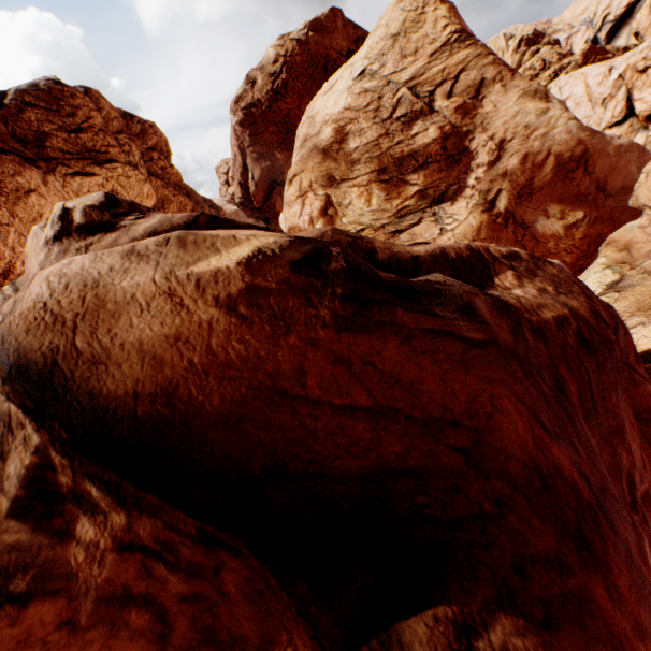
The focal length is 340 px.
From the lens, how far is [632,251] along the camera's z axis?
18.0m

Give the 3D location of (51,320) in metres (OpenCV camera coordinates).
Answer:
(-2.88, -0.05, 3.60)

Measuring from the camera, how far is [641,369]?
8909 millimetres

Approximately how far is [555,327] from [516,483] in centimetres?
414

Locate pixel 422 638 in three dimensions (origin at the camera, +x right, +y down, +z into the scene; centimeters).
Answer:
(85, 273, 303)

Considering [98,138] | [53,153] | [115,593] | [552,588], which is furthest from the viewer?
[98,138]

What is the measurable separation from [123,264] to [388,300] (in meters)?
3.02

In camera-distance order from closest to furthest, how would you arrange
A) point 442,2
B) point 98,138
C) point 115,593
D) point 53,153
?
point 115,593
point 53,153
point 98,138
point 442,2

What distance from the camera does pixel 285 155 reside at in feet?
152

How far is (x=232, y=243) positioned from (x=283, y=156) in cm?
4802

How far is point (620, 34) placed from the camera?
74.7m

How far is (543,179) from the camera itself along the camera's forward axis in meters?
23.7

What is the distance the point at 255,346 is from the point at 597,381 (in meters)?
6.58

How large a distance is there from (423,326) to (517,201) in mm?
25649

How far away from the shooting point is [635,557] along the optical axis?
4.14 m

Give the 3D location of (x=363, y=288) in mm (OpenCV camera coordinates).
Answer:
(409, -400, 3688)

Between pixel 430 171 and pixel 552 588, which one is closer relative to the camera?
pixel 552 588

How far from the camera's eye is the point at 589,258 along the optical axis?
24266 mm

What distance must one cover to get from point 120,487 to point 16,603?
1.07 metres

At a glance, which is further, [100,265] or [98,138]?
[98,138]

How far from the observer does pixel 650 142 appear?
117ft

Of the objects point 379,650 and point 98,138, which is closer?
point 379,650

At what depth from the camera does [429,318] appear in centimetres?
427
